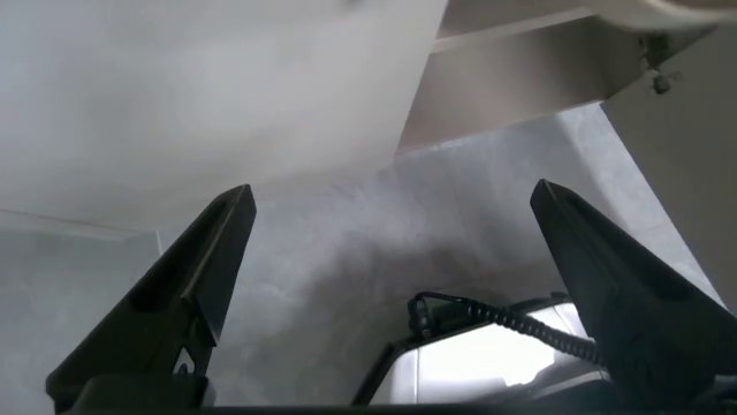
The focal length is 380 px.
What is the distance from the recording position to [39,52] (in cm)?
17.4

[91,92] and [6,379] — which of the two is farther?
[6,379]

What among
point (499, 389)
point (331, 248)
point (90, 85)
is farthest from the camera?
point (331, 248)

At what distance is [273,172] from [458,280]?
0.39 meters

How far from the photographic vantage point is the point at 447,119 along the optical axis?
21.32 inches

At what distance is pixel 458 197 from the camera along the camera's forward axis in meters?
0.68

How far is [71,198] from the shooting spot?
1.185ft

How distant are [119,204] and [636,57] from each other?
0.69 meters

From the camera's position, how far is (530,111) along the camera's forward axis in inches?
21.86

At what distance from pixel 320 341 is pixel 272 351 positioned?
0.08 m

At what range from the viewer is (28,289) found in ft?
1.27

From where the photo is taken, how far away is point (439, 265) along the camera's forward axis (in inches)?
26.37

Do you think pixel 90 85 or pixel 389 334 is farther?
pixel 389 334

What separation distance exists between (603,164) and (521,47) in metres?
0.30

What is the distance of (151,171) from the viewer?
35.3 centimetres

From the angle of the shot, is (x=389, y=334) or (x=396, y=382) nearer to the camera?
(x=396, y=382)

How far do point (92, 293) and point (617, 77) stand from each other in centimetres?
79.7

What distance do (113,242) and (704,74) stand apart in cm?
80.7

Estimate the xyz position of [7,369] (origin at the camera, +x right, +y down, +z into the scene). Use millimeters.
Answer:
(-331, 146, 338)

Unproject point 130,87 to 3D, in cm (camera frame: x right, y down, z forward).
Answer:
(-14.0, -7.3, 21.8)

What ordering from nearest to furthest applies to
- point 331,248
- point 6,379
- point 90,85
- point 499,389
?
1. point 90,85
2. point 6,379
3. point 499,389
4. point 331,248

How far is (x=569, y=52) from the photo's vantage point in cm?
56.6

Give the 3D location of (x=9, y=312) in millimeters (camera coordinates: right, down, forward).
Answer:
(-351, 101, 360)
